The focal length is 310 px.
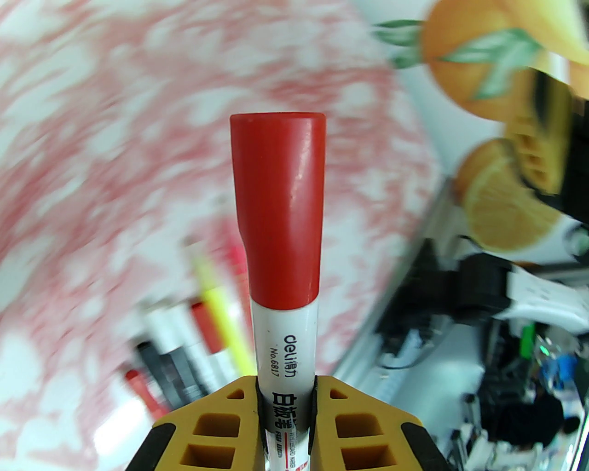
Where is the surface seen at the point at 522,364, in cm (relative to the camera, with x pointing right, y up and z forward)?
(260.3, -141.5, 237.8)

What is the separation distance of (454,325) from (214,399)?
60.6cm

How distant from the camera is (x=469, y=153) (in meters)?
0.53

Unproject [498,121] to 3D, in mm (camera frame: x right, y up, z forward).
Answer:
(405, 219, 449)

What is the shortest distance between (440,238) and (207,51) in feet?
1.55

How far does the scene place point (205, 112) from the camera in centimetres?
24.4

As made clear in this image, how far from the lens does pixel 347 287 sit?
33.5cm

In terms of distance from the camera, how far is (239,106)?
10.51 inches

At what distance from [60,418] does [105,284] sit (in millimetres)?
112

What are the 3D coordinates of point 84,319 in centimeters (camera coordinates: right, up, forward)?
(-13.5, -5.6, 16.9)

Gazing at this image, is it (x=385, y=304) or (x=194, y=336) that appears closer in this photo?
(x=194, y=336)

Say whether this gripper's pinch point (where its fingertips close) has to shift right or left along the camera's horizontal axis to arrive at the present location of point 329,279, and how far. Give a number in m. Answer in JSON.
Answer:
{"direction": "right", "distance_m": 0.050}

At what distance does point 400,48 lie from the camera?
48.5 centimetres

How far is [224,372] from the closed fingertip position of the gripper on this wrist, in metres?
0.15

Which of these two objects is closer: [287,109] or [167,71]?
[167,71]

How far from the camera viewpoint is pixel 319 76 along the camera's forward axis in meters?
0.34

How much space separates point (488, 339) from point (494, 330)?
3.9 cm

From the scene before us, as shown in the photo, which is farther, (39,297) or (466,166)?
(466,166)

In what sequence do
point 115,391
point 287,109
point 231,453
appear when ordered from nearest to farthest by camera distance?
point 231,453 < point 115,391 < point 287,109

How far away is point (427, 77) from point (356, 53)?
0.595 ft

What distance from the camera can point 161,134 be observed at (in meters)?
0.22

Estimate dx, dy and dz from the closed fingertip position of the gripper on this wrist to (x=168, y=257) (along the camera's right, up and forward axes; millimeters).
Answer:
(-80, 31, 124)

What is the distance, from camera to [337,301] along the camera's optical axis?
32.2cm

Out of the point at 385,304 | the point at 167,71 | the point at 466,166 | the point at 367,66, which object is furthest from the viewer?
the point at 466,166

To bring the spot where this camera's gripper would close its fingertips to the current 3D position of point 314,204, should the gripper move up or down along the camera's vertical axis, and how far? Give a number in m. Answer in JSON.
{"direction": "up", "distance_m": 0.052}

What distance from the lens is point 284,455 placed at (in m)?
0.08

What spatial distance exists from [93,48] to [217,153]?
0.15m
